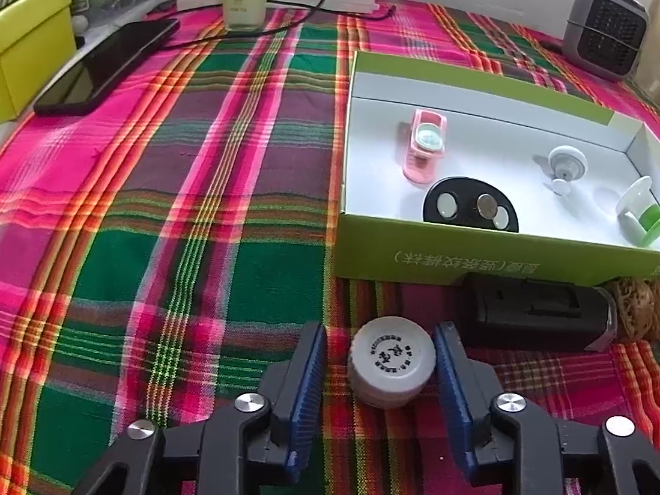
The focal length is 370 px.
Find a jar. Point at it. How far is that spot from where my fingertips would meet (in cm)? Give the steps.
Where the fingertips would meet: at (378, 334), depth ≈ 13.1 cm
Jar: at (393, 360), depth ≈ 11.0 cm
Ahead = object depth - fingertip depth = 11.0 - 13.1 = -2.1 cm
Right of the fingertips ≈ 0.5 cm
Down from the fingertips ≈ 0.3 cm
Total distance = sqrt(ahead^2 + right^2 + down^2) = sqrt((-2.1)^2 + 0.5^2 + 0.3^2) = 2.2 cm
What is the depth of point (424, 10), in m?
0.449
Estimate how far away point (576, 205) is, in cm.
20.3
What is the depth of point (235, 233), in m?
0.152
